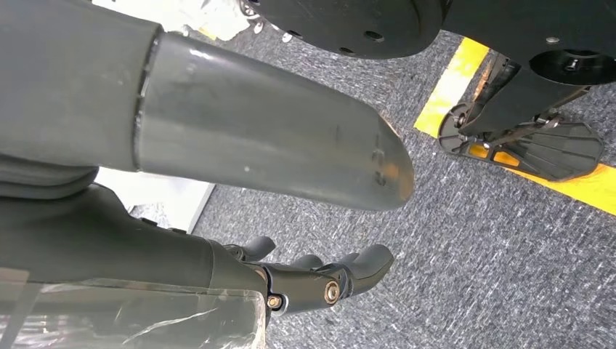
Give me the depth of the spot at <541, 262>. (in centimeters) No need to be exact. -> 59 centimeters
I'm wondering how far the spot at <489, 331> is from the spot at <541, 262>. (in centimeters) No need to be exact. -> 17 centimeters
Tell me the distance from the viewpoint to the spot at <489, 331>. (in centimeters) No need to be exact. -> 63 centimeters
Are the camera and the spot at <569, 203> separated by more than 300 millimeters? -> yes
